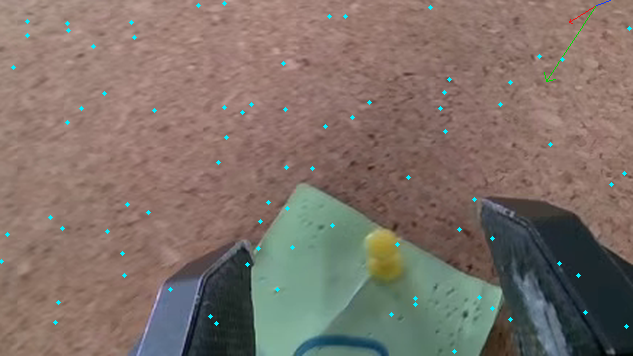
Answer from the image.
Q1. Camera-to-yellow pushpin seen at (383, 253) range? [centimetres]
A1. 13.2 centimetres.

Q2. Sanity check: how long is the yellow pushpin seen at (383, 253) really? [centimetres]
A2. 1.3 centimetres.

